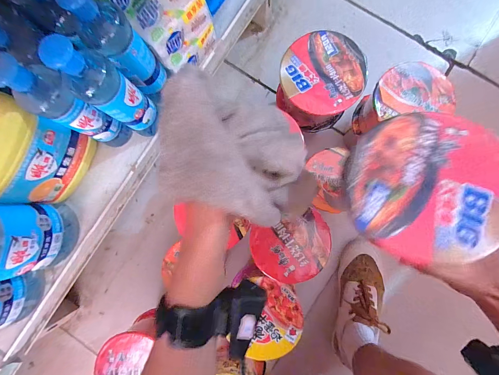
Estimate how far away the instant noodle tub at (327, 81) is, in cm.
49.8
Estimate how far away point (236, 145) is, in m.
0.189
